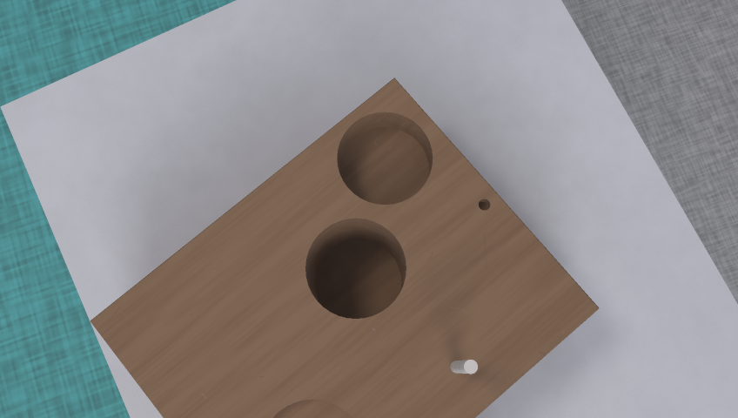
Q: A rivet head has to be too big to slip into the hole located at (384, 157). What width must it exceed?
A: 45 mm
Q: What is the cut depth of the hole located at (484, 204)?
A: 7 mm
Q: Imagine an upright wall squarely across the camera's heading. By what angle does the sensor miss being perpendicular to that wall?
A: 11°
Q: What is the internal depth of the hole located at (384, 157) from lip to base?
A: 24 mm
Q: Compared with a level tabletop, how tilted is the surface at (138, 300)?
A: 0°
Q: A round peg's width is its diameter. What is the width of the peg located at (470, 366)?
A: 5 mm
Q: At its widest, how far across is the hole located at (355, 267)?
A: 46 mm
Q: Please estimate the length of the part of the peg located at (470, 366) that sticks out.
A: 53 mm
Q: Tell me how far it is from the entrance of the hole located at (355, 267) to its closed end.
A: 62 mm
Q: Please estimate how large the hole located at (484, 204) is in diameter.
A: 5 mm
